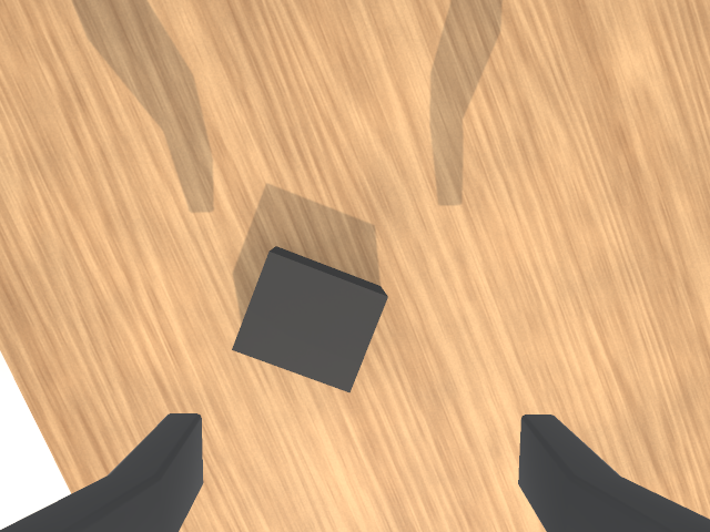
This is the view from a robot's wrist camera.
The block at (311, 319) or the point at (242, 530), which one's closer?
Going with the block at (311, 319).
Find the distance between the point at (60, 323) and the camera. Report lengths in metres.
Its depth is about 0.21 metres.
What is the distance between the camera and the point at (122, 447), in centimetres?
I'd estimate 21 centimetres.
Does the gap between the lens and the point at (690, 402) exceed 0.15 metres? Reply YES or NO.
YES
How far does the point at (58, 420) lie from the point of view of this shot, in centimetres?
Depth: 21 centimetres.
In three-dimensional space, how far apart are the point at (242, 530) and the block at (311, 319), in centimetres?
About 10 centimetres.
